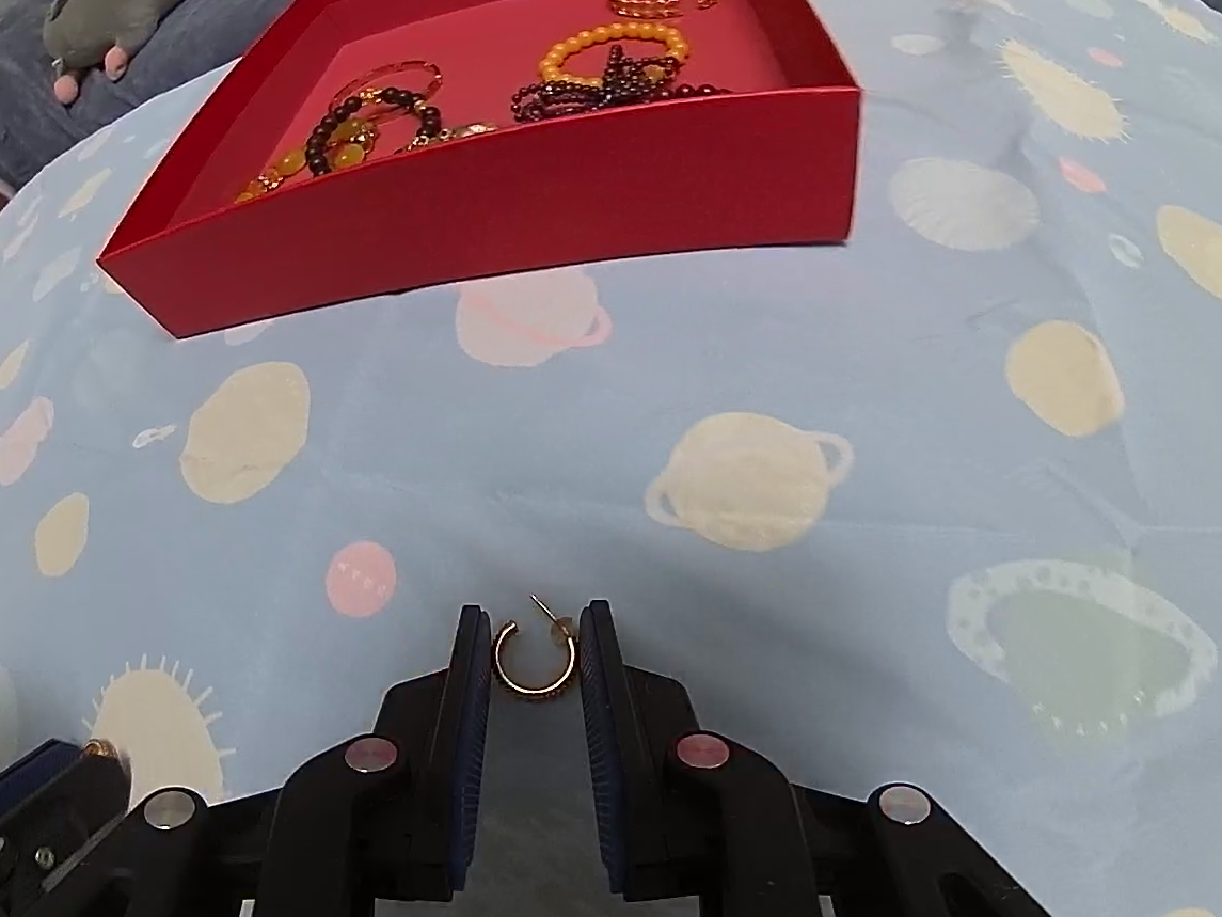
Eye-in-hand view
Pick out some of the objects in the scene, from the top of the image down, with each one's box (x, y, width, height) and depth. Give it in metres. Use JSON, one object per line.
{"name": "dark bead bracelet", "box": [511, 45, 218, 78], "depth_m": 0.210}
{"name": "dark bead bracelet", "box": [304, 86, 139, 90], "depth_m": 0.244}

